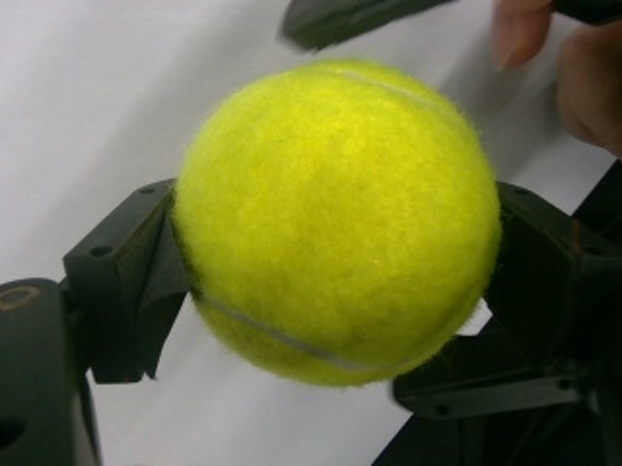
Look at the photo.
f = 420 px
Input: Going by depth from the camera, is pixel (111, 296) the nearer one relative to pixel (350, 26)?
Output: Yes.
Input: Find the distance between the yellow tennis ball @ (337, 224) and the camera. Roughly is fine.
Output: About 0.07 metres.
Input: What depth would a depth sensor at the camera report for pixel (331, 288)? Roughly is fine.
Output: About 0.07 metres.
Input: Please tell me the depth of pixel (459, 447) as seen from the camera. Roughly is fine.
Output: About 0.21 metres.
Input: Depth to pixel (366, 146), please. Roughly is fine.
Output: About 0.07 metres.
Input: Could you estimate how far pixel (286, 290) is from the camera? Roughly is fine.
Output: About 0.07 metres.
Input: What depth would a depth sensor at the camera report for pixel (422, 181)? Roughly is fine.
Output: About 0.07 metres.
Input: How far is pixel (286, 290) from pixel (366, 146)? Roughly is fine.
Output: About 0.03 metres.
